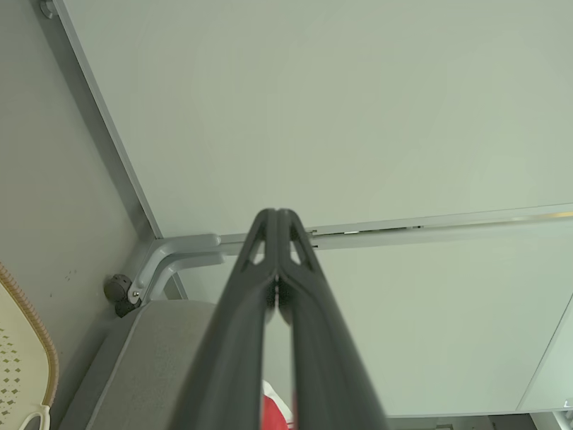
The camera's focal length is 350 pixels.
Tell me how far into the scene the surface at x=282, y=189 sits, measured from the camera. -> In camera coordinates, the surface at x=282, y=189 has a depth of 0.835 meters.
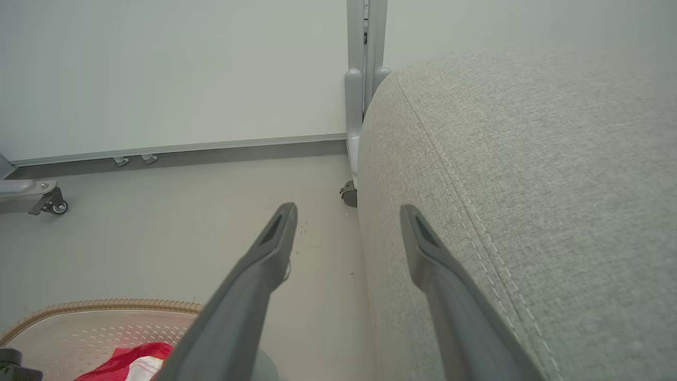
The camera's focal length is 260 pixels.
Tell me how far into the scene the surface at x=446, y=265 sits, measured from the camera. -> In camera coordinates, the surface at x=446, y=265 has a depth of 0.078 meters.
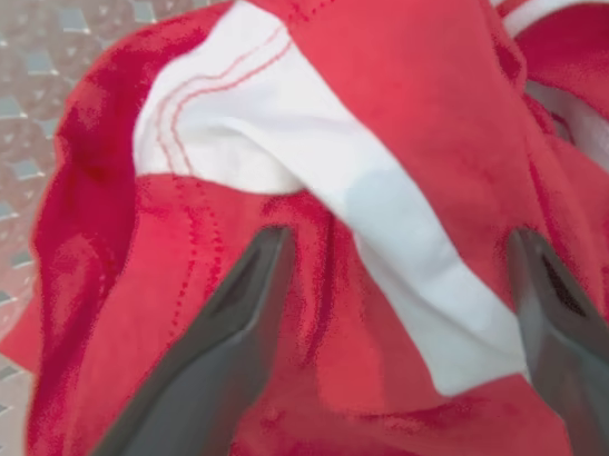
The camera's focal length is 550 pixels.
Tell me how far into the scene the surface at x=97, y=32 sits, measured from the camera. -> In camera coordinates, the surface at x=97, y=32 has a depth of 0.124 meters.
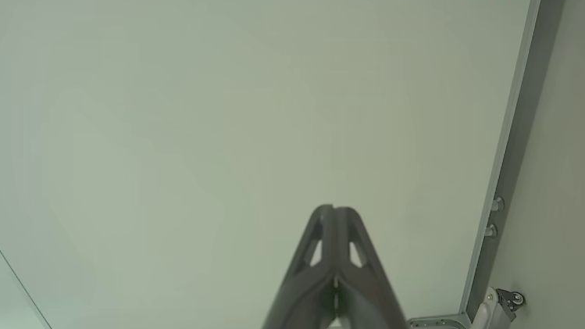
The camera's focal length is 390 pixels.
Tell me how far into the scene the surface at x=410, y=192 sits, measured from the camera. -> In camera coordinates, the surface at x=410, y=192 has a depth of 0.864 meters.
